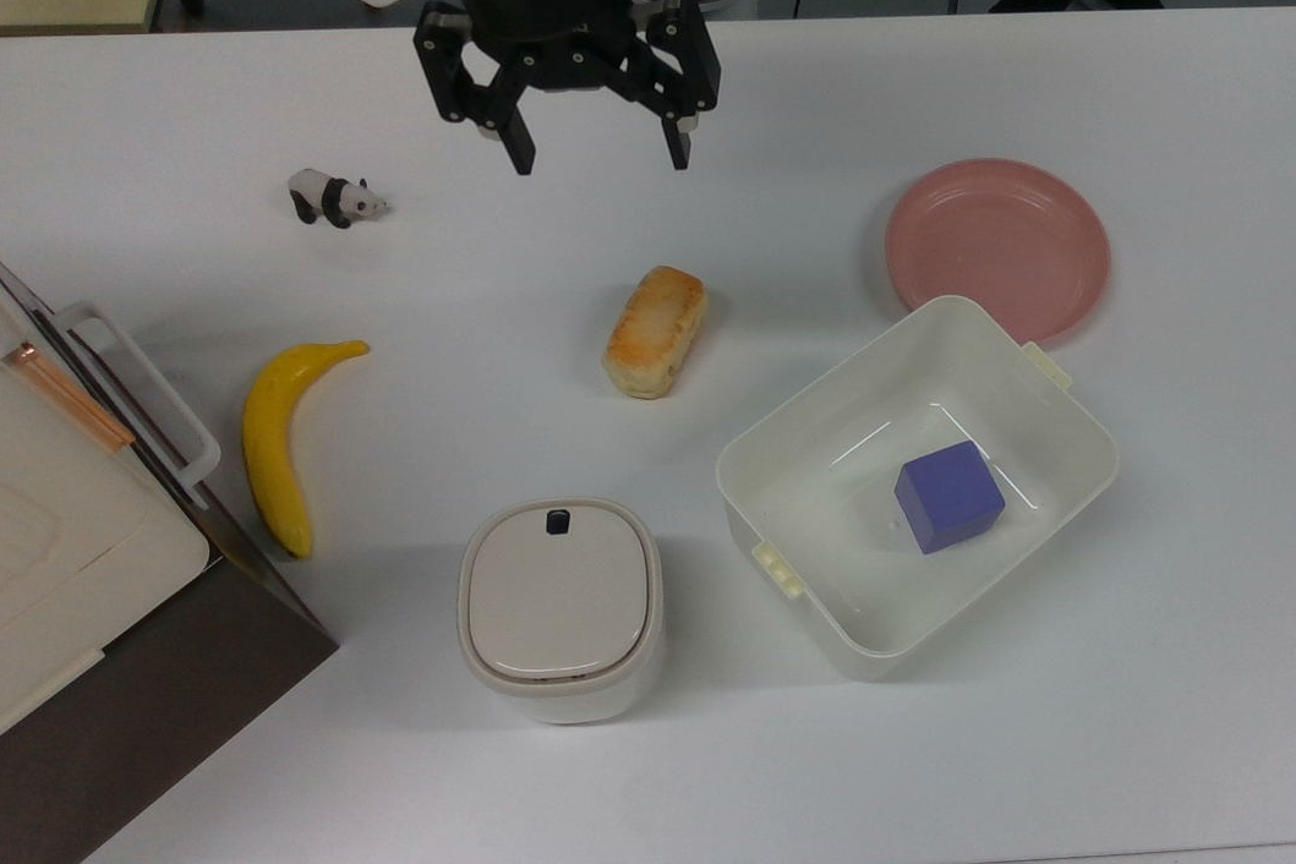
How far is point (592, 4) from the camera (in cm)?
50.7
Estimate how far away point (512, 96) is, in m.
0.57
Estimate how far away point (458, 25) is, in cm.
54.8
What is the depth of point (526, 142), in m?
0.63
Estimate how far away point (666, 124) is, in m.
0.59
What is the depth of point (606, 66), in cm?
54.7
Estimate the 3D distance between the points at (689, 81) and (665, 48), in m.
0.02
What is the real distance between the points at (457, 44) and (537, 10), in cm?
8.2
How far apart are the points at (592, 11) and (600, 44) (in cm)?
3.1
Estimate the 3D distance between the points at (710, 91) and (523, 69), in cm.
9.5
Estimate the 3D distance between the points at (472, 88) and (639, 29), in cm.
11.2
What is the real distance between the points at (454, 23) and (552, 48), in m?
0.05
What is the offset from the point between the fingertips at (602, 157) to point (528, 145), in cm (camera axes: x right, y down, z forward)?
-4.4, -0.8, 0.3
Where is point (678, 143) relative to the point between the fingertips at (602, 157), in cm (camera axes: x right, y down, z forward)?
4.6, -0.1, -2.6
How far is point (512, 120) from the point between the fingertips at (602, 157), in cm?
5.4
